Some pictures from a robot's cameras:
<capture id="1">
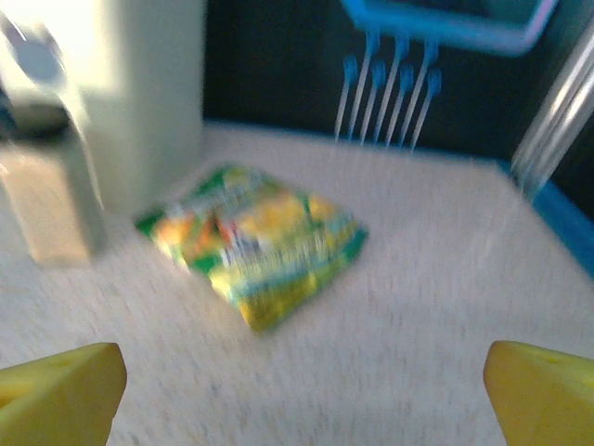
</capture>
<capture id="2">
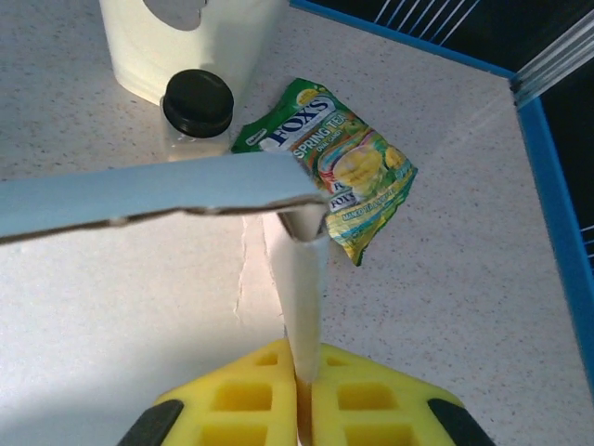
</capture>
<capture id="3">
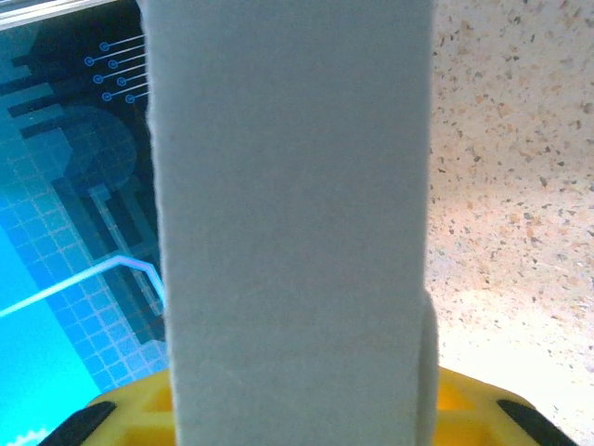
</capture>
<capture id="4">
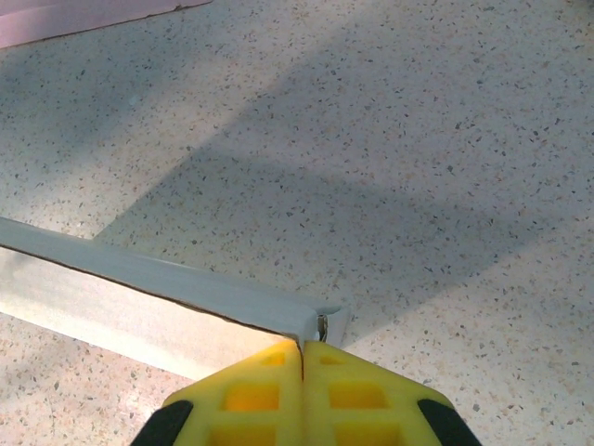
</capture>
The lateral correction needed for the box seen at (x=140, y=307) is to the left.
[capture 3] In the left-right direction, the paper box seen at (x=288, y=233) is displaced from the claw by three millimetres left.
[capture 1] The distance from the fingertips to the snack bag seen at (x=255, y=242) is one hundred fifty-nine millimetres.
